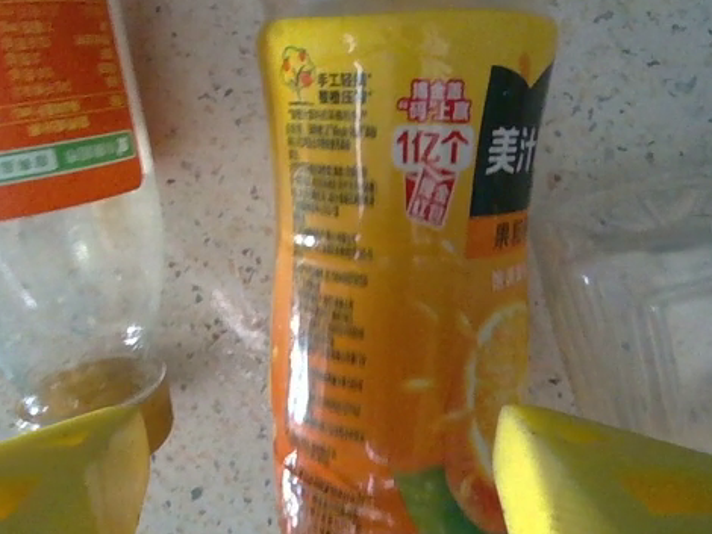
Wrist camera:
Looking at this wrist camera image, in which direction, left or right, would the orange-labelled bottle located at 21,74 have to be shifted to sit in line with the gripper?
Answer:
right
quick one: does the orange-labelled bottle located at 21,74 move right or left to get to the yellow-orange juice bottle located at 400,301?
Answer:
right
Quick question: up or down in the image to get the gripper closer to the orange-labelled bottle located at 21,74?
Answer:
up
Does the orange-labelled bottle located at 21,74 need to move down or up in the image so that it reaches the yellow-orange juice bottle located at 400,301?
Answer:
down
